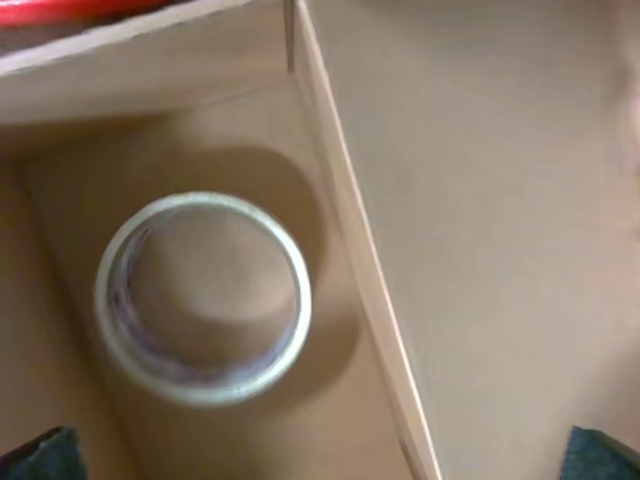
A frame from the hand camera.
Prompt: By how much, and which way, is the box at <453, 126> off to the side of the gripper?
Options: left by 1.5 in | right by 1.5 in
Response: right by 1.5 in

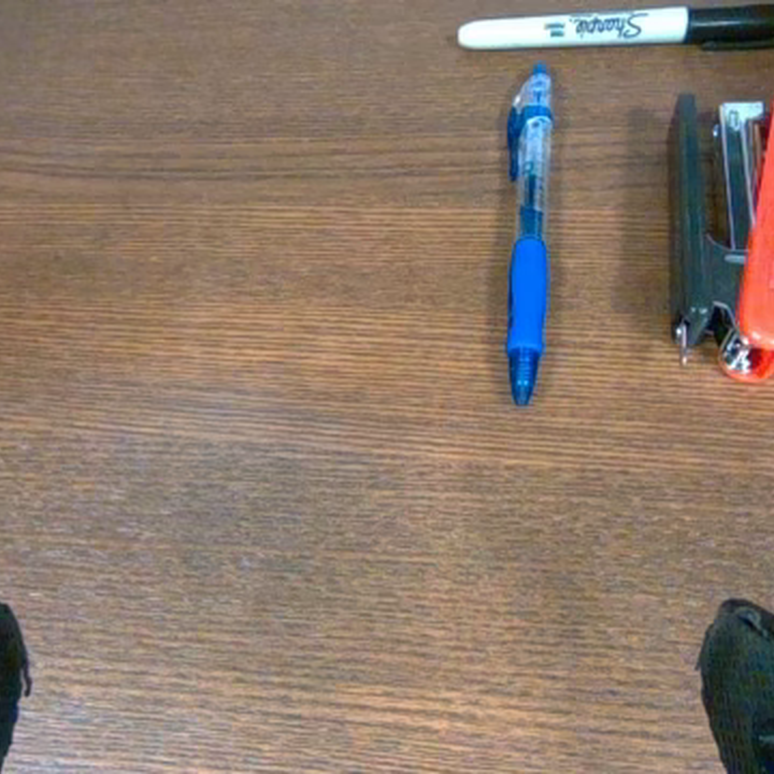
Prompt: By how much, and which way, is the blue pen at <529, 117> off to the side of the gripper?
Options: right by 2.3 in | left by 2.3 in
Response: right by 2.3 in

